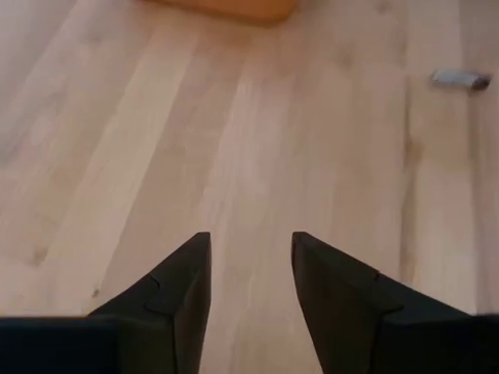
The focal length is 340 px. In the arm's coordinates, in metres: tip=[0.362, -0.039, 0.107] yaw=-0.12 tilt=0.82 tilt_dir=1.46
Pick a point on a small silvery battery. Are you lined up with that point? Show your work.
Small silvery battery: pixel (447, 77)
Going straight down, the gripper lands at: (244, 304)
Offset right in the picture: about 0.181 m
Offset up in the picture: about 0.187 m
Picture right, in the arm's axes = (cos(yaw), sin(yaw)) = (cos(-0.12), sin(-0.12)) = (0.993, -0.120)
Picture up, in the arm's axes = (-sin(yaw), cos(yaw)) = (0.120, 0.993)
Move = offset right * picture right + offset up * picture up = 0.181 * (0.993, -0.120) + 0.187 * (0.120, 0.993) = (0.202, 0.164) m
Target = tip + move = (0.362, -0.039) + (0.202, 0.164) = (0.564, 0.125) m
Length of the move = sqrt(0.202^2 + 0.164^2) = 0.260 m
Lined up (within 0.02 m)? 0.260 >= 0.02, so no
